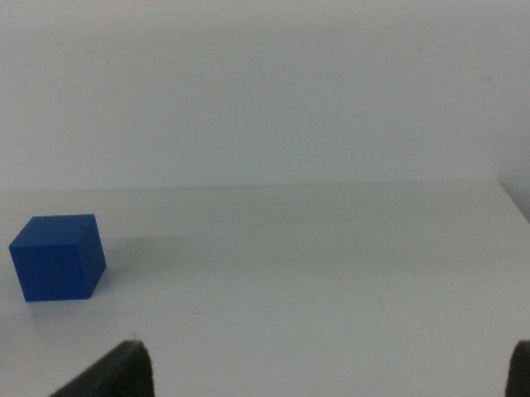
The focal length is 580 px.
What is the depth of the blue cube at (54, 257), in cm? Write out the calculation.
Real size ≈ 6.8 cm
Opposite edges: (13, 260), (103, 255)
Apparent size = √((103 - 13)² + (260 - 255)²) = 90 px
Distance from the camera = focal length · real size / apparent size = 580 · 6.8 / 90 = 43.8 cm
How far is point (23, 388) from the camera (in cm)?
37.0
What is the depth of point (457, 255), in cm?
50.1
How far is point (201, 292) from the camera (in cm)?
46.2
